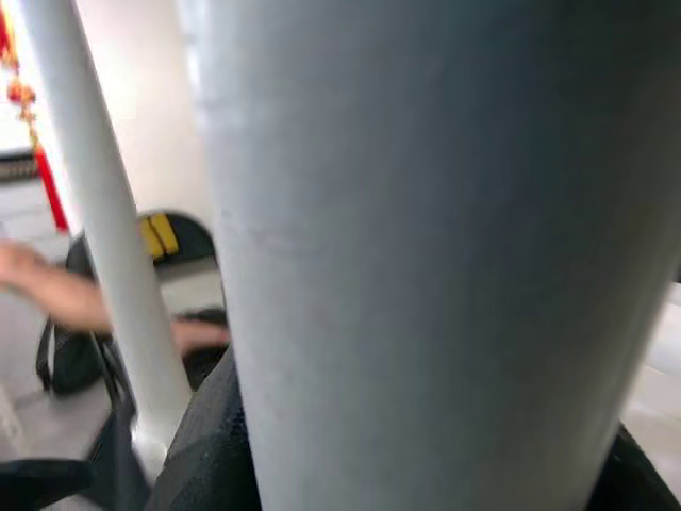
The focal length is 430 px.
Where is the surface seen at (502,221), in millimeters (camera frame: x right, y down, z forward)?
(16, -3, 42)

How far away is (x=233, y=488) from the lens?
60 millimetres

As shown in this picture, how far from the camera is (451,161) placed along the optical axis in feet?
0.131

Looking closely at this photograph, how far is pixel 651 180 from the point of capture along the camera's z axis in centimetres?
4.5

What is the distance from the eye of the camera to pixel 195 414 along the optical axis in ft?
0.219

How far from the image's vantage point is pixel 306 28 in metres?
0.039

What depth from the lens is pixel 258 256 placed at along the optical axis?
2.06 inches

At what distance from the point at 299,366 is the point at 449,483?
0.085 feet

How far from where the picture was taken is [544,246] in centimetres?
4.4

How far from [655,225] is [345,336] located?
0.037 metres

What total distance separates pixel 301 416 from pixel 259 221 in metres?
0.026

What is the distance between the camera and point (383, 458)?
0.056 meters

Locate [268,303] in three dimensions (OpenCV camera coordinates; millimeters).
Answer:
(-9, 6, 53)

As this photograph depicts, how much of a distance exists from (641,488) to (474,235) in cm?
4.9

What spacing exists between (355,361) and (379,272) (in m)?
0.012

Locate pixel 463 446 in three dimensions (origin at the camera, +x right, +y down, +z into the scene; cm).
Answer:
(1.6, 2.5, 5.4)

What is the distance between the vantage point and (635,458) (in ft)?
0.208
